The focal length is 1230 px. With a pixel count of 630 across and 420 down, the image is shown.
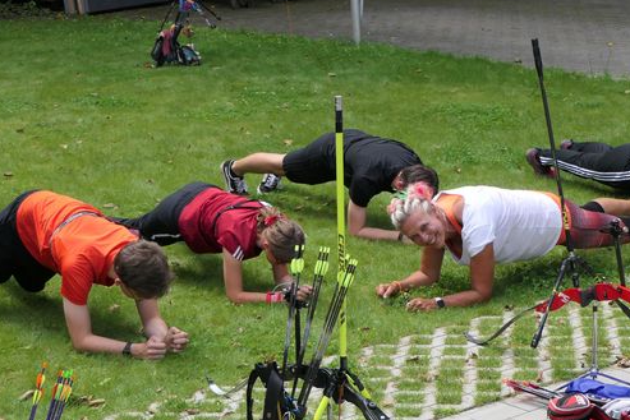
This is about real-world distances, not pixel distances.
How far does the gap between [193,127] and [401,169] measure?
3956mm

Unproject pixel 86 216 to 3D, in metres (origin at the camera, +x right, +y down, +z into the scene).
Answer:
(-1.33, 0.04, 7.15)

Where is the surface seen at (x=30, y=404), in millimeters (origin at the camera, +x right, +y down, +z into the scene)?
(-1495, 1018, 6412)

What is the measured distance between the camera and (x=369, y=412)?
196 inches

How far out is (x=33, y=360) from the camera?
6.93 metres

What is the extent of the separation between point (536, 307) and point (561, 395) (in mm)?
640

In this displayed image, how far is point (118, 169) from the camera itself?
34.9 ft

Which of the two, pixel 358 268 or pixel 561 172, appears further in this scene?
pixel 561 172

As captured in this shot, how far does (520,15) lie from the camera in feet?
63.2

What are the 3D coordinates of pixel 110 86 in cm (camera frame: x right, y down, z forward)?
(-232, -140, 1399)

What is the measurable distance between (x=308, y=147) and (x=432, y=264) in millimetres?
1704

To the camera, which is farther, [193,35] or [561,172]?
[193,35]

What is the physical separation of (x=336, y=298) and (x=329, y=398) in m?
0.42

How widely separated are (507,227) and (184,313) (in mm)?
2078

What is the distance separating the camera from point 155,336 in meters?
7.00

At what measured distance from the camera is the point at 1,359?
6.96m

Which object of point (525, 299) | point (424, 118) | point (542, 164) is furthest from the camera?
point (424, 118)

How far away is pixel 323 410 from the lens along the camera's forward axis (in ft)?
16.4

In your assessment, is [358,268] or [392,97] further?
[392,97]

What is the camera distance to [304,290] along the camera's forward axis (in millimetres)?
7324

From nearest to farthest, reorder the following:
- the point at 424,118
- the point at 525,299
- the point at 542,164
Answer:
the point at 525,299
the point at 542,164
the point at 424,118

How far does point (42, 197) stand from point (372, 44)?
952cm

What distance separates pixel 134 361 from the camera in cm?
685
